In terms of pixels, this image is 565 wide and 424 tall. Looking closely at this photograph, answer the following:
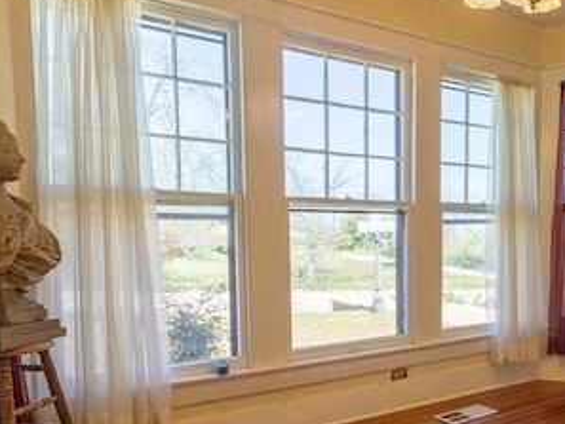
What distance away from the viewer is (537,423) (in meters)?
3.18

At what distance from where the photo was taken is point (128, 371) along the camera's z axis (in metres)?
2.79

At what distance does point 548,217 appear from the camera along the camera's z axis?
13.7ft

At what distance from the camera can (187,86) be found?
3193 mm

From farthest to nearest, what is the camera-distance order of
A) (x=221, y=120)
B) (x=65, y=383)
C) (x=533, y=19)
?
(x=533, y=19) > (x=221, y=120) > (x=65, y=383)

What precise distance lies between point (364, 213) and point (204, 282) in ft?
3.47

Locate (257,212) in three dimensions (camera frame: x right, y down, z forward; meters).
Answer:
(-0.11, 0.01, 3.25)

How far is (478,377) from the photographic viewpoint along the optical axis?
3912 mm

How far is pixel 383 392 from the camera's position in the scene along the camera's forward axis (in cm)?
357

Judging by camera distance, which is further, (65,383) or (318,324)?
(318,324)

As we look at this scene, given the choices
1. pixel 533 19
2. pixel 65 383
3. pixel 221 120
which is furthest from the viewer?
pixel 533 19

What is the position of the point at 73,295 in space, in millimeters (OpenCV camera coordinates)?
(-871, 377, 2751)

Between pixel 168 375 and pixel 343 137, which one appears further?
pixel 343 137

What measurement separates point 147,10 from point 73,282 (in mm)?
1347

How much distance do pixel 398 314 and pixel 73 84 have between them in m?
2.18

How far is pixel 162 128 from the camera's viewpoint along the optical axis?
3.11 metres

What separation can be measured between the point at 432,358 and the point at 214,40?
2.31 m

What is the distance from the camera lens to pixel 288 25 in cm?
339

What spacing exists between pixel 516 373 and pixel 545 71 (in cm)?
230

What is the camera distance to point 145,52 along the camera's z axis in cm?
312

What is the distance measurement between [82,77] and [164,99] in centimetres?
41

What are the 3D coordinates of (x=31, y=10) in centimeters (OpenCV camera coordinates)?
(-100, -81, 284)

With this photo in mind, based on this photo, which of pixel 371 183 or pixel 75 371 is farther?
pixel 371 183
